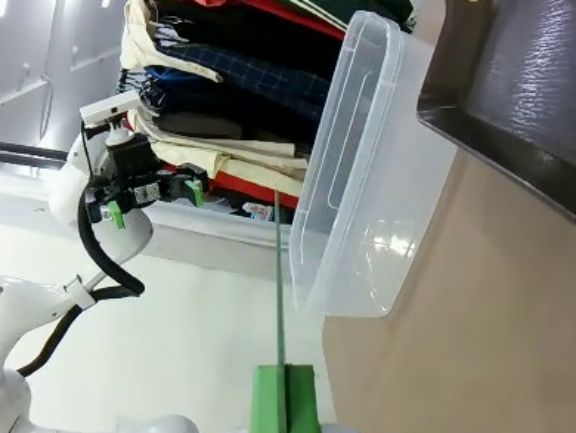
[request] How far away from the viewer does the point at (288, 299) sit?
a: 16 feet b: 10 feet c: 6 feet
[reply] c
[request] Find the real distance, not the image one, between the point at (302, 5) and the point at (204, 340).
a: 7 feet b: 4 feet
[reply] b
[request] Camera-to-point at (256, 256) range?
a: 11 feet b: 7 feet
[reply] b
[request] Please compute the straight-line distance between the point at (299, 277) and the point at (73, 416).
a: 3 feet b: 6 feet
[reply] b
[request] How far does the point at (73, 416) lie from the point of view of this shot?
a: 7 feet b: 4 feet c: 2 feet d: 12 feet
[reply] a
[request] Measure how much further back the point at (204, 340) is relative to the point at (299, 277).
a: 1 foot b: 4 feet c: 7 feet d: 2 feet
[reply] b
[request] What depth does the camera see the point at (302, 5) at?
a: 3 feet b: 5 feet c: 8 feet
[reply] b
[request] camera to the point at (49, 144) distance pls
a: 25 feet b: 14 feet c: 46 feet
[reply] b
